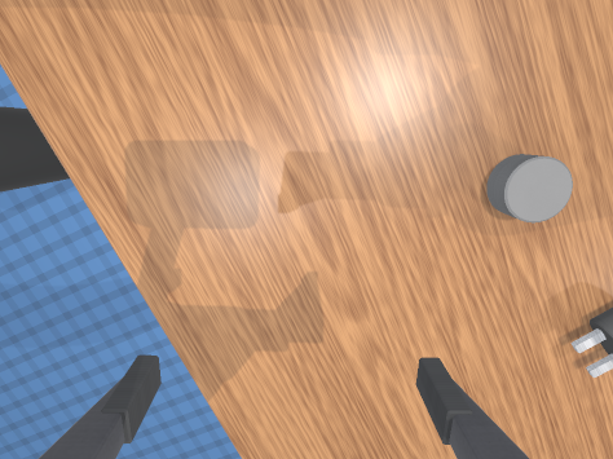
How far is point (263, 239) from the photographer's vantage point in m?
0.237

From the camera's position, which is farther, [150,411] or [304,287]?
[150,411]

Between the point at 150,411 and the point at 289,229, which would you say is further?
the point at 150,411

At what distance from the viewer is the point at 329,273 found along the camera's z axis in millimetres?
243

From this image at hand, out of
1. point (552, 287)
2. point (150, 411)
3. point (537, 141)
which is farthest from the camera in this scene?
point (150, 411)

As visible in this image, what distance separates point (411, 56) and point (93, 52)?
17.8 centimetres

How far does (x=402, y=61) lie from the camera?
0.692 feet

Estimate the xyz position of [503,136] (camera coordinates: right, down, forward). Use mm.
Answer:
(114, -54, 220)

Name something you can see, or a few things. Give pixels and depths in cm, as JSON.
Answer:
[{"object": "cylinder", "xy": [529, 186], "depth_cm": 20.4}]

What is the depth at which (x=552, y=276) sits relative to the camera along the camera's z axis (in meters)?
0.242

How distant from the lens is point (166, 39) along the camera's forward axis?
0.686ft

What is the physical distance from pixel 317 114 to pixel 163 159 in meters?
0.096

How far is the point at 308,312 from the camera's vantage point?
25.0 centimetres

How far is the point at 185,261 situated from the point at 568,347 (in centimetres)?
26.2

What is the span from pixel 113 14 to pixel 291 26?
0.098 m

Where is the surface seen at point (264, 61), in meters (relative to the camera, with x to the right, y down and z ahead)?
(-0.024, -0.094, 0.211)

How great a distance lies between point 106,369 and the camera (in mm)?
984

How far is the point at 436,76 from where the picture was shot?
0.698 feet
